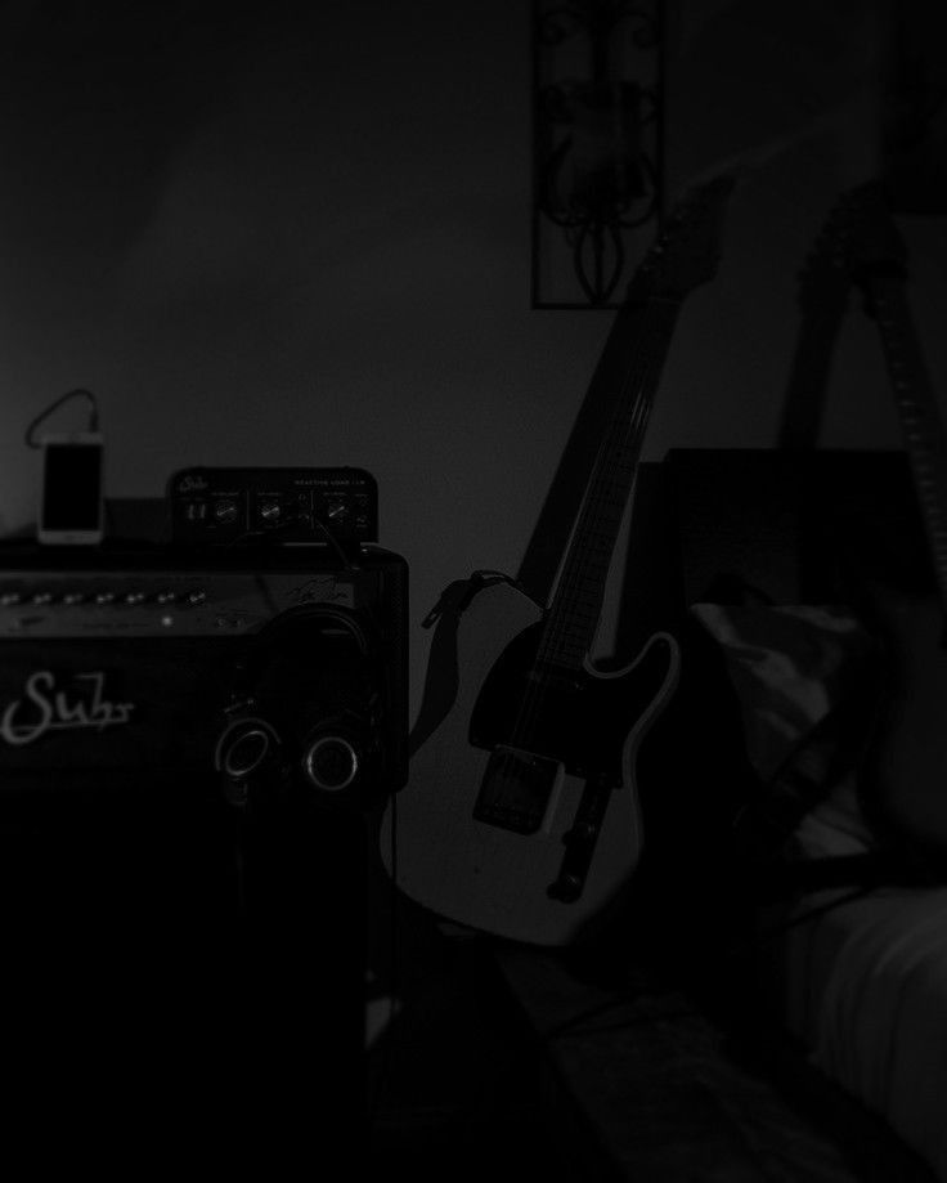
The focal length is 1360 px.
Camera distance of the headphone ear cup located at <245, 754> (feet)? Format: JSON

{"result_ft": 4.7}

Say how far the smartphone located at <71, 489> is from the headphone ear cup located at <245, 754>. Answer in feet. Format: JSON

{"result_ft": 1.4}

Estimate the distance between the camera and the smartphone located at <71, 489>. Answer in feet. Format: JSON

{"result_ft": 5.3}

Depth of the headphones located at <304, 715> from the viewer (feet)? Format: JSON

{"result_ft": 4.9}

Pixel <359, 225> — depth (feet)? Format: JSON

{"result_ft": 6.1}

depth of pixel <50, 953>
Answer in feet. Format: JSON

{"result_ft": 4.6}

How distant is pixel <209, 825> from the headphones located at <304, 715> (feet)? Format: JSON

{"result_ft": 0.5}

